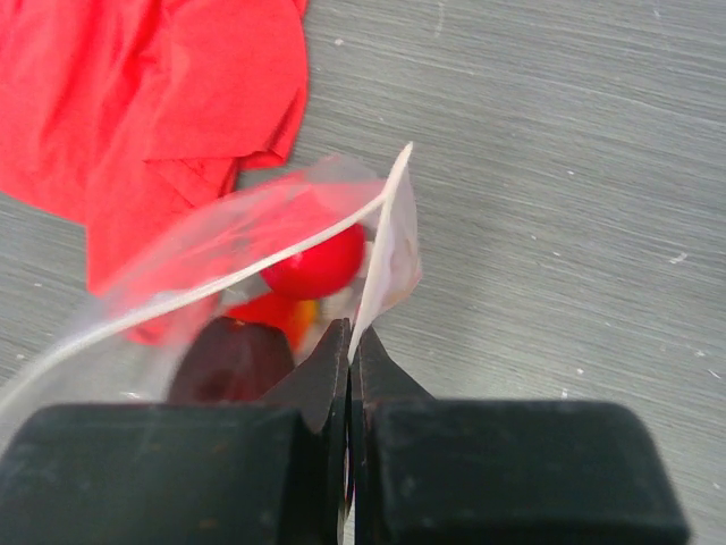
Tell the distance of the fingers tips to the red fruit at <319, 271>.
12.8 cm.
